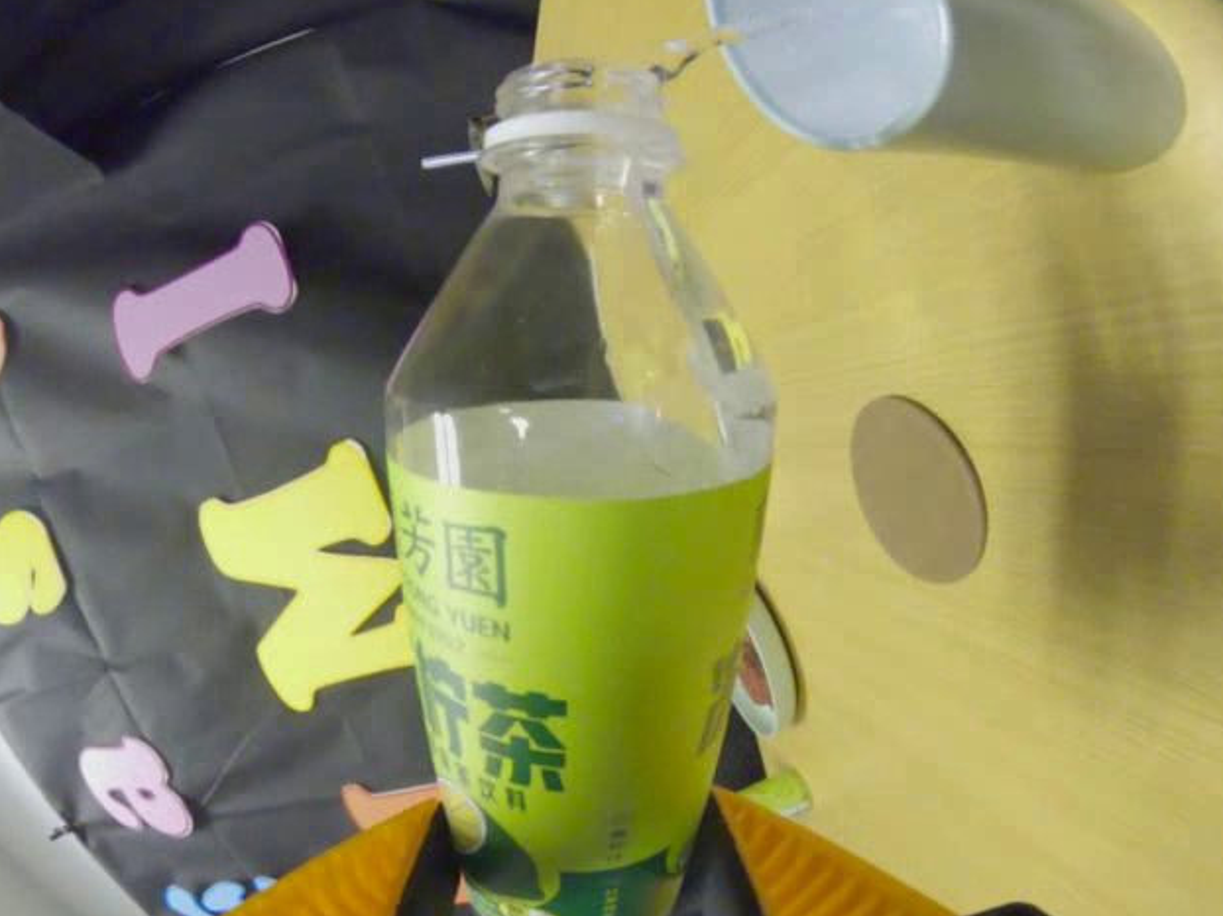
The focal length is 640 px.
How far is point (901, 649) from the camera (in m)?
0.392
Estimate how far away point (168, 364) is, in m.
0.713
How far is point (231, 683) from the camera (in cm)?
81.8
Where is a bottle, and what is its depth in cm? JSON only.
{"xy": [577, 608], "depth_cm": 8.3}
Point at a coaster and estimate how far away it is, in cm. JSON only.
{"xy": [919, 488], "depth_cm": 30.8}
